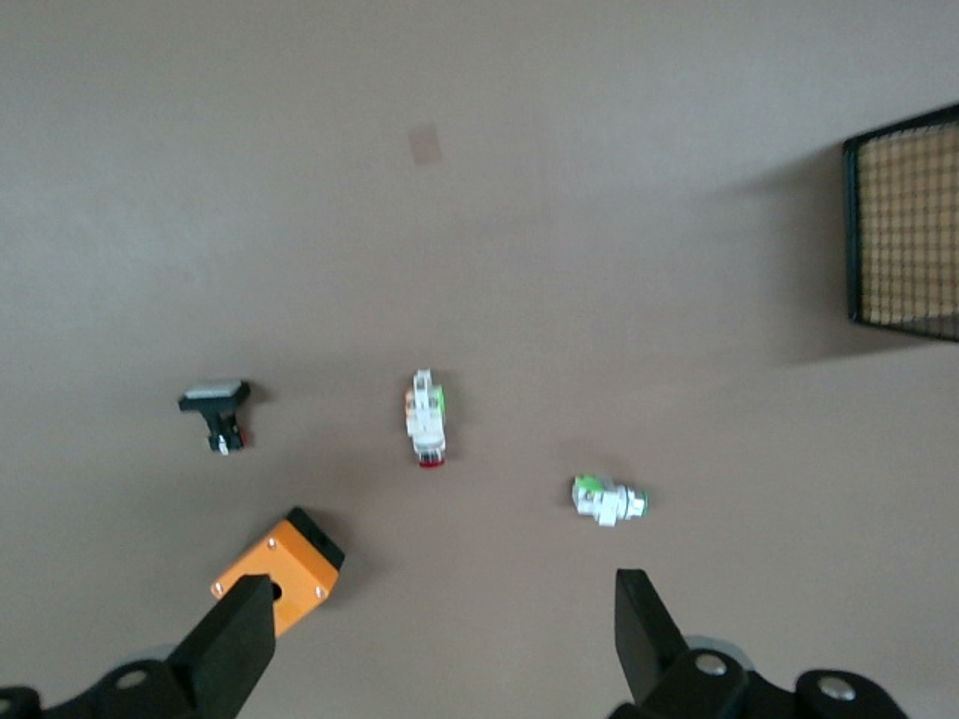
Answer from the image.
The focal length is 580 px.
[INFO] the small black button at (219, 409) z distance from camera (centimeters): 49.7
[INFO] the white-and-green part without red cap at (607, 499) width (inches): 1.7
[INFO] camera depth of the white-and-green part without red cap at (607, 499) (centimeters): 51.0
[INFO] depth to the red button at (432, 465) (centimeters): 51.0
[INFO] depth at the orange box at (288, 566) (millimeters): 487
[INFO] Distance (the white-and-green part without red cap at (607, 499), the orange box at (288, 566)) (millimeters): 279
